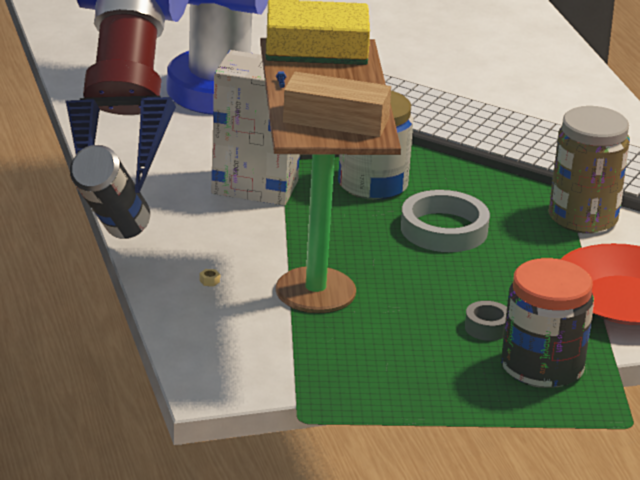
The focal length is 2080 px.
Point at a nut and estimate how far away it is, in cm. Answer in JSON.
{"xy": [209, 277], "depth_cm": 221.6}
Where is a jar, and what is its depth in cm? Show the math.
Location: (547, 323)
Opposite edges: (540, 387), (555, 259)
Span in the image = sqrt((555 - 540)^2 + (387 - 259)^2) = 129 px
Real span: about 12.9 cm
Distance from the camera = focal length * real span / span in the image = 2080 * 12.9 / 129 = 208.0 cm
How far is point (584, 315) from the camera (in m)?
2.050
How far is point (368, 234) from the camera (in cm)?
233.1
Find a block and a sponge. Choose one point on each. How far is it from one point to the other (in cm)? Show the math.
Block: pixel (337, 104), depth: about 200.7 cm
Sponge: pixel (318, 32), depth: about 213.1 cm
Offset in the image plane: about 8.4 cm
Depth offset = 213.1 - 200.7 = 12.4 cm
Straight-line distance = sqrt(offset in the image plane^2 + depth offset^2) = sqrt(8.4^2 + 12.4^2) = 15.0 cm
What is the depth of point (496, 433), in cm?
342.5
